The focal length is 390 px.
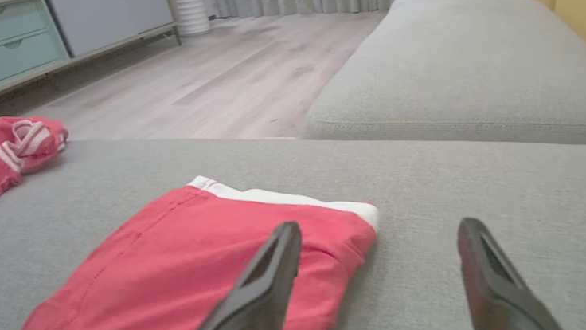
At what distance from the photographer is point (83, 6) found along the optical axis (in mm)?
2442

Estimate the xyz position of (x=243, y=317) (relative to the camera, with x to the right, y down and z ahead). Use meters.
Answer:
(-0.010, 0.030, 0.077)

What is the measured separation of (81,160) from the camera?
527mm

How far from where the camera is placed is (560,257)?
8.87 inches

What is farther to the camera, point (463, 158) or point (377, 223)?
point (463, 158)

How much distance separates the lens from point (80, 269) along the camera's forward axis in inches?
9.93

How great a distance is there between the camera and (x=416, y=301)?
0.220m

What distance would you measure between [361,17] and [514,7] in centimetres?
241.1

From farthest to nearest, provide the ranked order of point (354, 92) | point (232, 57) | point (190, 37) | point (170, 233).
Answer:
point (190, 37), point (232, 57), point (354, 92), point (170, 233)

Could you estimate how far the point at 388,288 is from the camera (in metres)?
0.233

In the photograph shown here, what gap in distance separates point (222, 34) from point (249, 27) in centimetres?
26.4

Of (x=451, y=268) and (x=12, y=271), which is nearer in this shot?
(x=451, y=268)

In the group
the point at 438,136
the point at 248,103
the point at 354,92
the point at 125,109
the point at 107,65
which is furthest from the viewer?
the point at 107,65

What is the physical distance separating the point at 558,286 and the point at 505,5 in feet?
3.749

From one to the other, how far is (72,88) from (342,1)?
7.613 feet

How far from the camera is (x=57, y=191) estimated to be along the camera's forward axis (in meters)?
0.448

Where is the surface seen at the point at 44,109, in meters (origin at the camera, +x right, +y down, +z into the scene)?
(-1.201, -0.264, 2.207)

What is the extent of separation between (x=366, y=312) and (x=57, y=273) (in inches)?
9.27

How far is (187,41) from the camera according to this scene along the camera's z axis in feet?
10.919

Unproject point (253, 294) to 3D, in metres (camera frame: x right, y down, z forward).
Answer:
(-0.008, 0.027, 0.082)

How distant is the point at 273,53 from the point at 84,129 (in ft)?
4.004

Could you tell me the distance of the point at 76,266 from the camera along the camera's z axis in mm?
323
